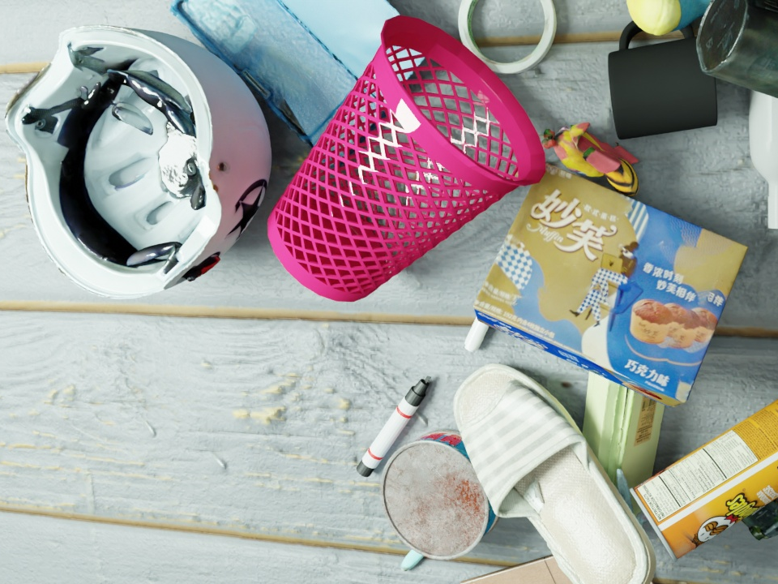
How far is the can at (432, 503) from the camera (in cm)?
80.4
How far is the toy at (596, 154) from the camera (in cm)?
69.1
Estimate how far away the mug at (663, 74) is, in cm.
67.0
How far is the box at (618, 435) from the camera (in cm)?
75.2
